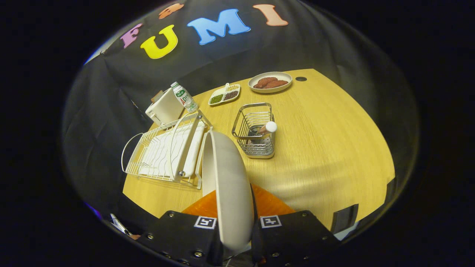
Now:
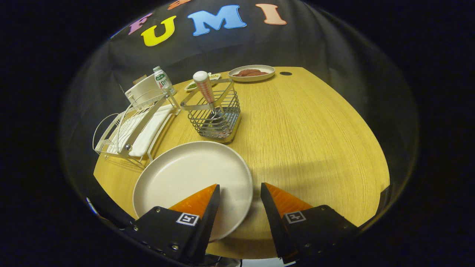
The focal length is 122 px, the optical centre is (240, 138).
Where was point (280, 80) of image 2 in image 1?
[298, 88]
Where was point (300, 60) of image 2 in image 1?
[308, 61]
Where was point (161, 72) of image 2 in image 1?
[180, 88]
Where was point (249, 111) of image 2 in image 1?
[280, 126]
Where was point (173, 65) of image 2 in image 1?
[186, 76]
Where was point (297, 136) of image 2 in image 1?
[323, 145]
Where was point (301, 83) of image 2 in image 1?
[317, 89]
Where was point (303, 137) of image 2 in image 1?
[327, 146]
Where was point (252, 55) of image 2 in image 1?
[263, 60]
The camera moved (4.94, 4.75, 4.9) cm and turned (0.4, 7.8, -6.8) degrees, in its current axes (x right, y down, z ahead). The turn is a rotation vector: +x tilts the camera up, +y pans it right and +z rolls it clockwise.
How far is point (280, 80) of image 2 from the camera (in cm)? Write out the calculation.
Same point in image 1: (298, 88)
Lens distortion: too large to triangulate
Depth ≈ 38.2 cm
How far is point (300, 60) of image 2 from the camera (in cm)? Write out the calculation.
Same point in image 1: (308, 61)
Lens distortion: too large to triangulate
Depth ≈ 57.4 cm
